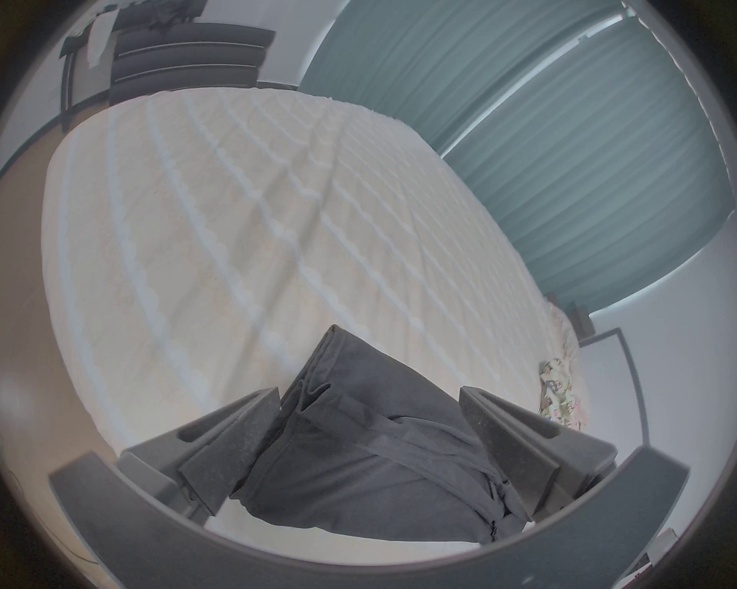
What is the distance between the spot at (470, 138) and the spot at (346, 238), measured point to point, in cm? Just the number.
147.9
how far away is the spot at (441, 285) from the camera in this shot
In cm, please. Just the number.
35.2
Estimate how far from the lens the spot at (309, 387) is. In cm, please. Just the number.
14.8
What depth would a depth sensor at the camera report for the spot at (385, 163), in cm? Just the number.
46.4
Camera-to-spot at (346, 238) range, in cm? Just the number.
26.6
